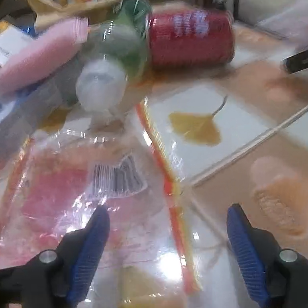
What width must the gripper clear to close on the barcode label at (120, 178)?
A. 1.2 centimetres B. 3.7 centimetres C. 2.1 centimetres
B
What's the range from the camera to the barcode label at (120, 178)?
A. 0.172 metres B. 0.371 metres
A
